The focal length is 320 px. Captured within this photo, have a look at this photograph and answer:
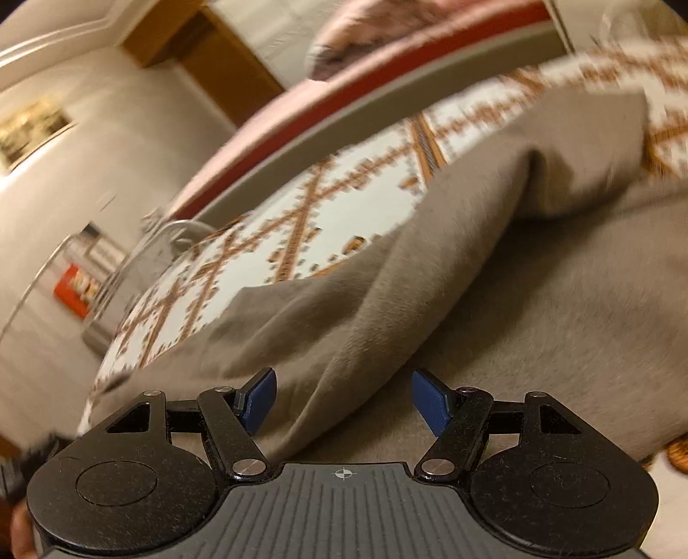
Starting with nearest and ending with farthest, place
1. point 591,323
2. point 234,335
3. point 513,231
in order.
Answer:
point 591,323, point 513,231, point 234,335

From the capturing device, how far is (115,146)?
2311 mm

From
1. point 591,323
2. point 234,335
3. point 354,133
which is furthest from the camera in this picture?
point 354,133

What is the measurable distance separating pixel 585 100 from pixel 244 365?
468mm

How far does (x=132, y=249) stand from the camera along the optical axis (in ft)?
7.460

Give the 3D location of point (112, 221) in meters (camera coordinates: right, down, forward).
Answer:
(-2.003, -0.653, 2.190)

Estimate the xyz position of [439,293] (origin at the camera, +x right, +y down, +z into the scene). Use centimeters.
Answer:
(5.1, -0.2, 16.9)

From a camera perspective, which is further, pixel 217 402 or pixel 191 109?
pixel 191 109

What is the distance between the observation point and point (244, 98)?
355.7cm

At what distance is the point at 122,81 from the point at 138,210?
188.9cm

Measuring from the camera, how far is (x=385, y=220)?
0.325m

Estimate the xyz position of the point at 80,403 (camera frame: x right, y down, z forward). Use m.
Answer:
(-1.859, 0.750, 1.597)

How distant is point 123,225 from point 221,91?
8.249ft

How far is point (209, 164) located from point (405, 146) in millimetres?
1524

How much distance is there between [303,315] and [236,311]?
0.406 feet

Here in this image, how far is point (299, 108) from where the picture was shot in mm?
1003

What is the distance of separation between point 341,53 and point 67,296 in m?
2.262

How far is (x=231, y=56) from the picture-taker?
120.20 inches

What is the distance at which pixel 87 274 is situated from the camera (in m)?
1.850

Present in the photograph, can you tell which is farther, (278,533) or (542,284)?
(542,284)

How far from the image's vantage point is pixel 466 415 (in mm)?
77

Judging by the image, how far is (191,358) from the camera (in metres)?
0.346

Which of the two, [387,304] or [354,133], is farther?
[354,133]
